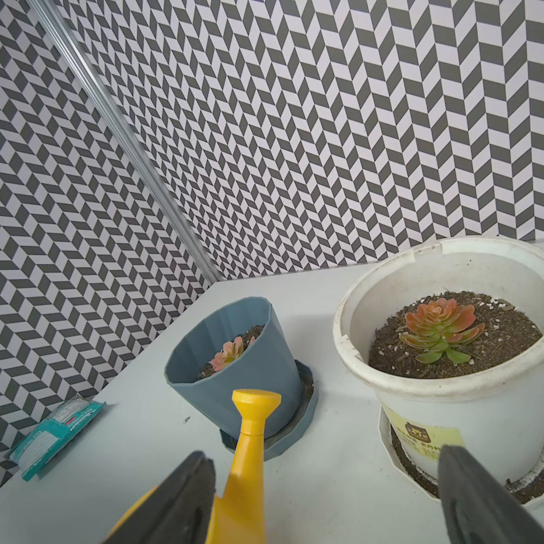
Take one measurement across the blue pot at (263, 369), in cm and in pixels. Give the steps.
True size ≈ 16.1 cm
Edge pixels: (199, 323), (292, 416)
Apparent size = √((292 − 199)² + (416 − 323)²) = 132 px
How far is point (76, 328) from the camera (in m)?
0.680
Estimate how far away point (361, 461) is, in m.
0.308
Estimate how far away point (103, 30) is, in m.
0.611
